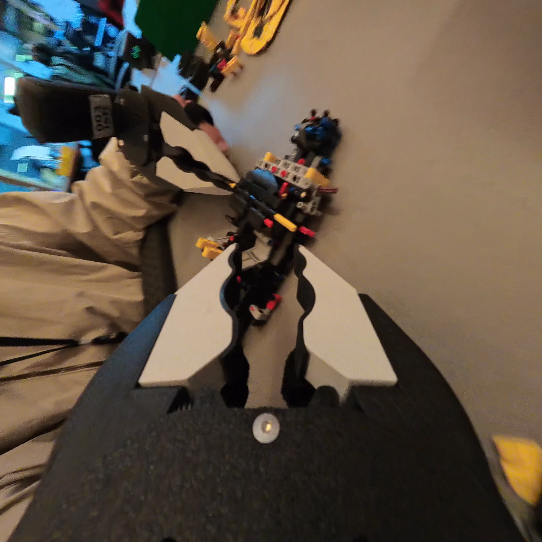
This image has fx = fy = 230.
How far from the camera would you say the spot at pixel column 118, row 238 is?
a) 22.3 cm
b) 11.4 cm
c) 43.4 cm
c) 43.4 cm
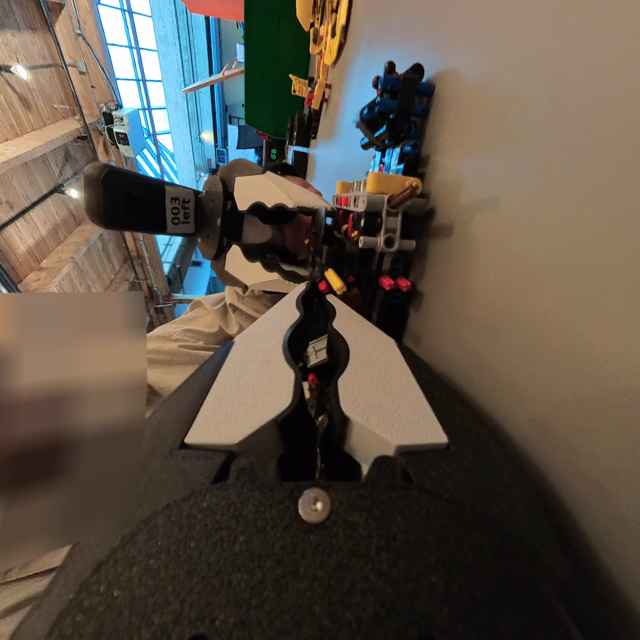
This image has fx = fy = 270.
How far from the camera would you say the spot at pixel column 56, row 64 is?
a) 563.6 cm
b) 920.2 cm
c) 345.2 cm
c) 345.2 cm
